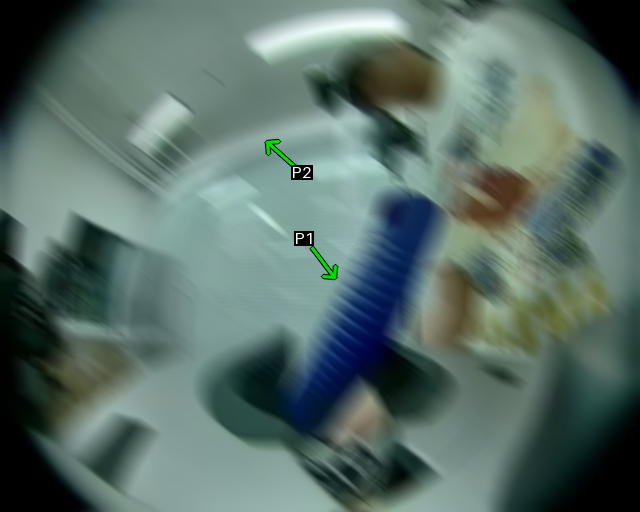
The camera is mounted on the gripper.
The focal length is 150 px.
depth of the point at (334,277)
0.726 m

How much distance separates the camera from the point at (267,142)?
1.218 m

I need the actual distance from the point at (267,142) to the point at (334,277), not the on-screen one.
1.463 m

